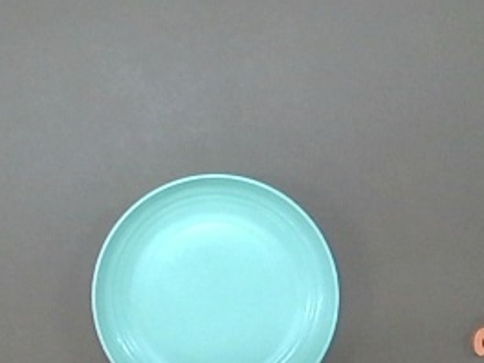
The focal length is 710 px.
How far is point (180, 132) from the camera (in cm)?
58.8
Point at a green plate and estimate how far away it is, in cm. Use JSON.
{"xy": [215, 292], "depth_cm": 58.7}
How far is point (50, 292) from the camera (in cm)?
59.2
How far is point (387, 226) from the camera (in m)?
0.592
